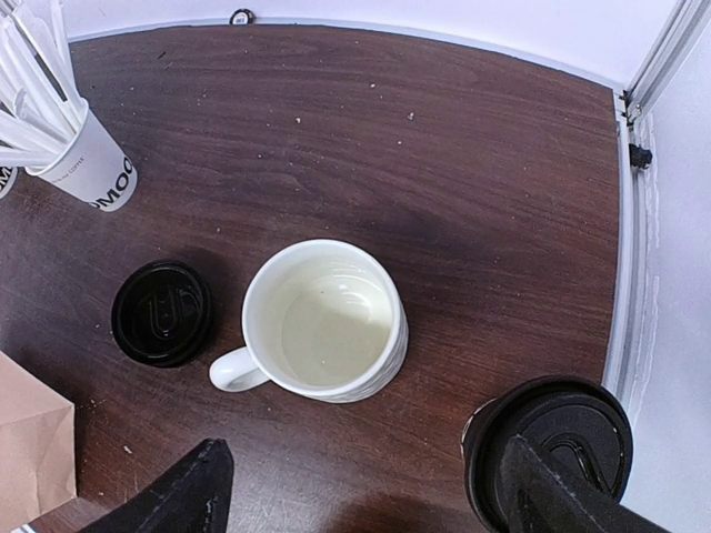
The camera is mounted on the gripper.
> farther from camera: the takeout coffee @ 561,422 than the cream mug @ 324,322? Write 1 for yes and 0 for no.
0
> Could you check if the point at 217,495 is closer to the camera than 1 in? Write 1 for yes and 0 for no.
0
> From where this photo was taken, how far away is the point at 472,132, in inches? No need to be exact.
The depth is 13 in.
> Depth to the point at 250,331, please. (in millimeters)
210 mm, roughly.
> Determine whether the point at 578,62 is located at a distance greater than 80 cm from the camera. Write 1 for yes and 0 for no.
0
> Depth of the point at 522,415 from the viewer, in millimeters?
About 147 mm from the camera.
